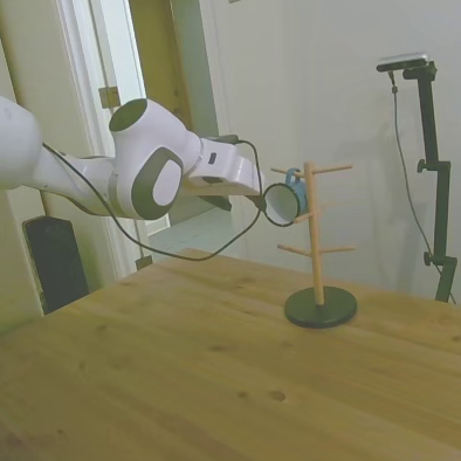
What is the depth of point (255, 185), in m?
0.788
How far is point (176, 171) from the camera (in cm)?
69.1
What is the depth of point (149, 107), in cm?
66.9
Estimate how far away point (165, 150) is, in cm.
68.1
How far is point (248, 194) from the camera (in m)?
0.844
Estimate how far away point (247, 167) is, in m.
0.775
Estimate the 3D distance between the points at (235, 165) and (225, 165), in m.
0.027
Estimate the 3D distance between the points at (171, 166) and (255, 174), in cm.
16.4
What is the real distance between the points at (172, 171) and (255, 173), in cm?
16.2
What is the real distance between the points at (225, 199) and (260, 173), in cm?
16.9
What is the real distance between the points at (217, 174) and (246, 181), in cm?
5.4
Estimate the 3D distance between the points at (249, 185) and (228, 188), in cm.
5.8
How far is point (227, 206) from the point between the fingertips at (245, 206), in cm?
4.0
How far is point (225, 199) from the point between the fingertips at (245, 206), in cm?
4.5
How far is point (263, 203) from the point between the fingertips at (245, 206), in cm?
5.0
